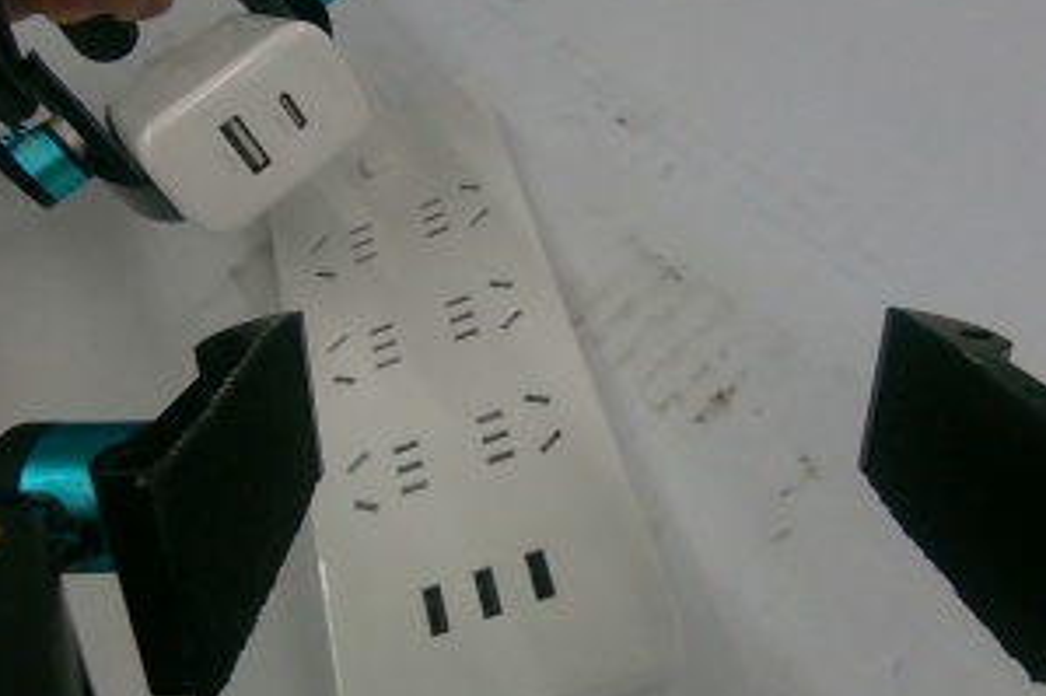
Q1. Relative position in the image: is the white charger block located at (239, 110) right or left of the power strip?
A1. left

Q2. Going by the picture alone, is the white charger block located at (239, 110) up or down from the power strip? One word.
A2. up

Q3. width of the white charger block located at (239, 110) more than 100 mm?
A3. no

